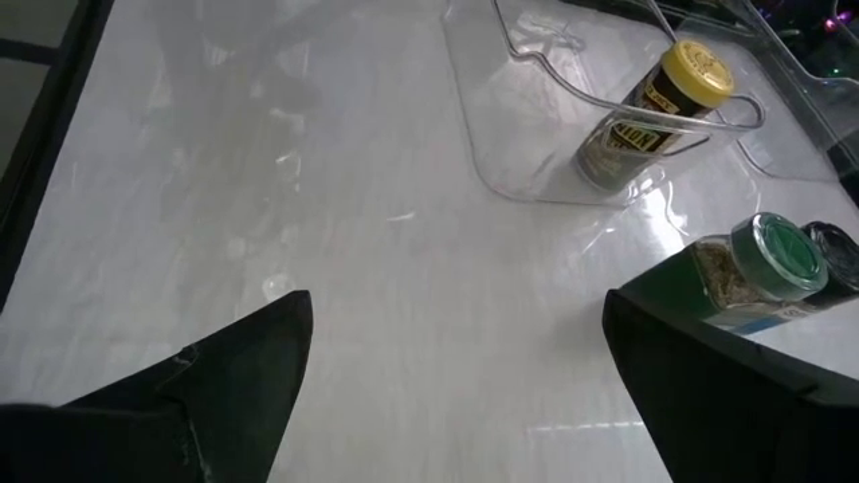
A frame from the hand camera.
Query: State whether the fingertips appear to the right or left of the yellow-lidded spice jar at (687, 86) in the image.
Result: left
Query: is the green jar at (734, 279) too far away for the fingertips if they can only reach 500 millimeters? Reply YES or NO.
Result: NO.
Query: Which way in the image should the gripper move, vertically, to back off from the yellow-lidded spice jar at (687, 86)? Reply with up or down.
Result: down
Query: Would moving the gripper ahead by 300 millimeters carry its fingertips past the yellow-lidded spice jar at (687, 86)? Reply YES or NO.
Result: YES.
